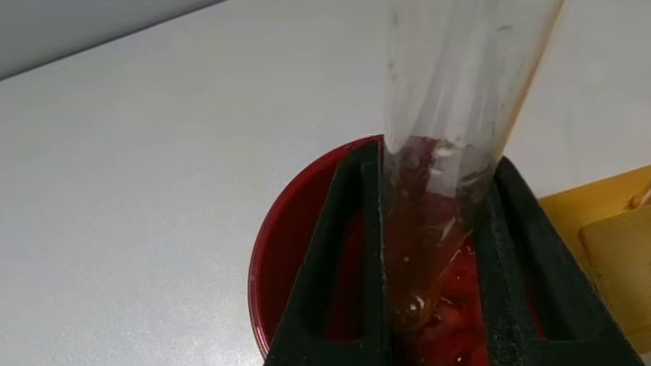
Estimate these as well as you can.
Can you tell me which is farther away, pixel (20, 290) or pixel (257, 263)?
For pixel (20, 290) versus pixel (257, 263), the deeper object is pixel (20, 290).

Tell me the distance from the camera to pixel (265, 130). Report lengths in cm. Round it.
In camera coordinates, pixel (265, 130) has a depth of 29 centimetres.

I'd like the distance from the camera to pixel (111, 70). Report lengths in cm. Round it.
From the lens, pixel (111, 70) is about 33 centimetres away.

I want to know how far pixel (7, 209) is from pixel (268, 20). Report lengths in cm. Round it.
A string stretched from pixel (7, 209) to pixel (268, 20) would measure 17 centimetres.

How far away does pixel (268, 20) sit from the point where this was shot (cm)? Round it.
Pixel (268, 20) appears at a camera distance of 31 centimetres.

How far is it from pixel (20, 290) over to pixel (111, 70) (cm)? Round it.
The 3D distance between pixel (20, 290) and pixel (111, 70) comes to 12 centimetres.

